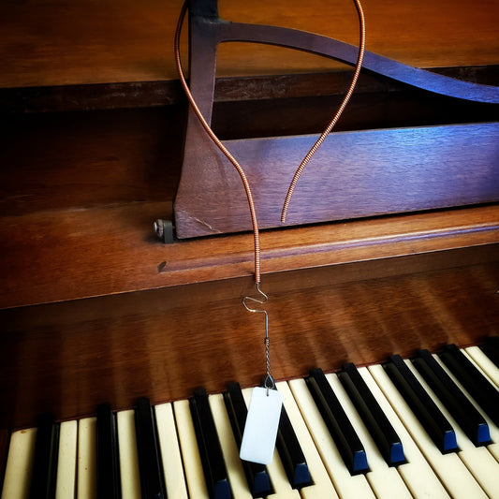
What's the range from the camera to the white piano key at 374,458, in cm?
64 cm
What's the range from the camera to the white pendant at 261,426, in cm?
60 cm
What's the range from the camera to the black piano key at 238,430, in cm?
64 cm
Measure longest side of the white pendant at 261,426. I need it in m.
0.06 m
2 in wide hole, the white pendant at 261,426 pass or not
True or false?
true
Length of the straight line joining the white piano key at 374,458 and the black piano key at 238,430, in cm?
11 cm
